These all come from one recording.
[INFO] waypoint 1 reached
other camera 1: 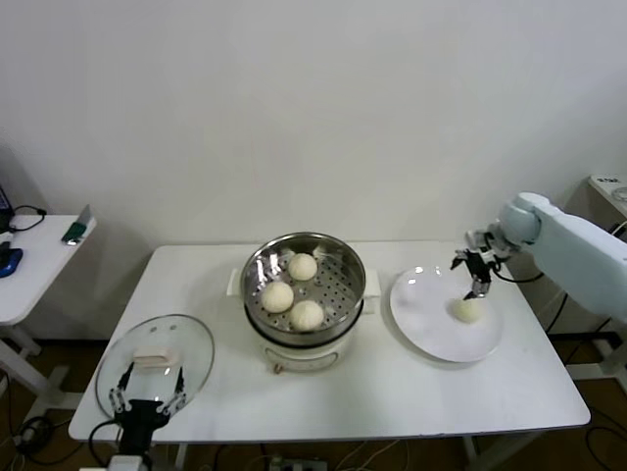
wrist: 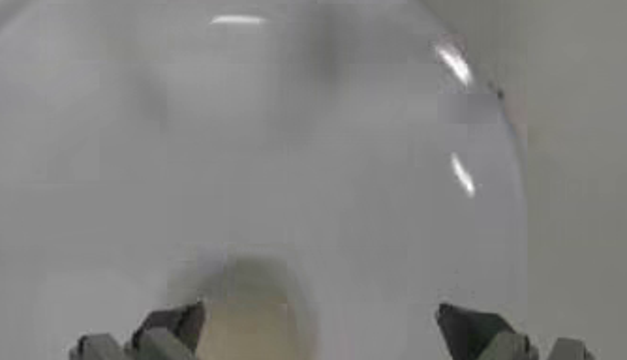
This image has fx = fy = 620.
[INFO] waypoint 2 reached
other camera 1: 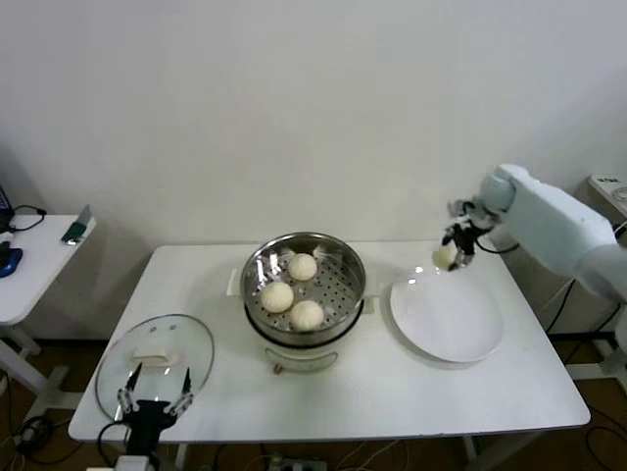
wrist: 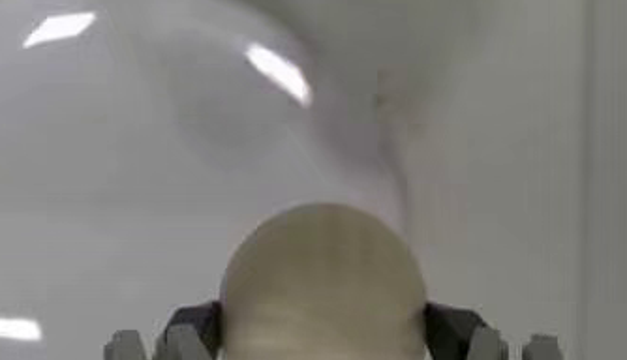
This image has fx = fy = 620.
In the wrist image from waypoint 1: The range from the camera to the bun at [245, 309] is 33.7 centimetres.
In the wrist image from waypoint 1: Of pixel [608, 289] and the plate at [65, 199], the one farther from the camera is pixel [608, 289].
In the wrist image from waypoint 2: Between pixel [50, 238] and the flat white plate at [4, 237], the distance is 2.3 centimetres.
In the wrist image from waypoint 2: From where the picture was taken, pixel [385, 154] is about 37.2 centimetres away.
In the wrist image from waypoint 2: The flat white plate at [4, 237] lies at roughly 32.8 centimetres from the camera.
